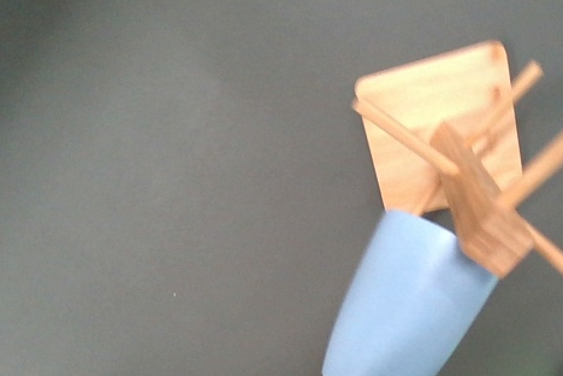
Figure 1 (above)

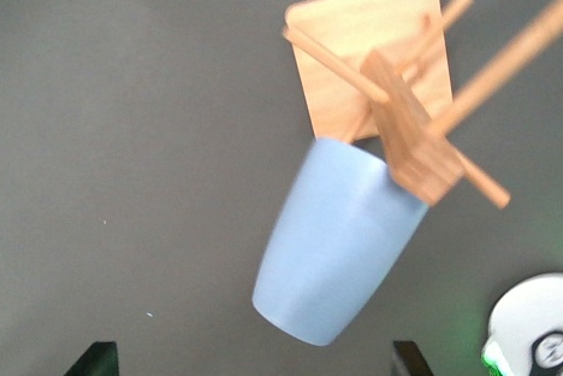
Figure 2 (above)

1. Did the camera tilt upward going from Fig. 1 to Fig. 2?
no
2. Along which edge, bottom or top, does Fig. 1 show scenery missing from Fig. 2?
top
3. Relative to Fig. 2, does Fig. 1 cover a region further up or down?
up
